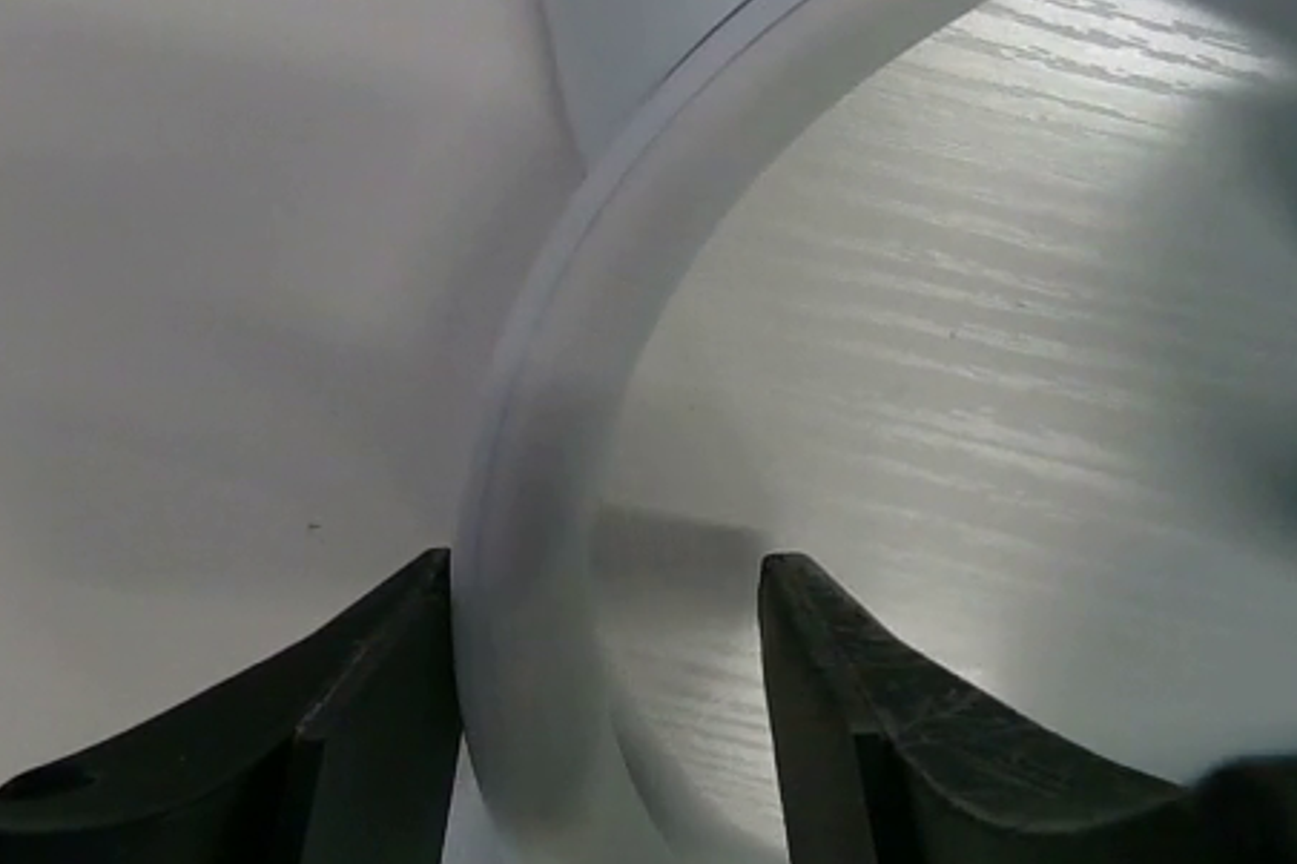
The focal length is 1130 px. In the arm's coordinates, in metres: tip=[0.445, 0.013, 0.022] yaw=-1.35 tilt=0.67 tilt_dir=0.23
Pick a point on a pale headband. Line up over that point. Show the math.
Pale headband: pixel (552, 463)
Spot straight below the gripper: (613, 564)
Gap right in the picture ≈ -0.007 m
Gap up in the picture ≈ 0.018 m
Picture right, in the arm's axes = (cos(yaw), sin(yaw)) = (cos(-1.35), sin(-1.35)) = (0.219, -0.976)
Picture up, in the arm's axes = (-sin(yaw), cos(yaw)) = (0.976, 0.219)
Move = gap right × picture right + gap up × picture up = -0.007 × (0.219, -0.976) + 0.018 × (0.976, 0.219) = (0.016, 0.011) m
Target = tip + move = (0.445, 0.013) + (0.016, 0.011) = (0.461, 0.024) m
Distance to move = √(0.016² + 0.011²) = 0.019 m
Lined up before the move (within 0.02 m)? 0.019 < 0.02, so yes
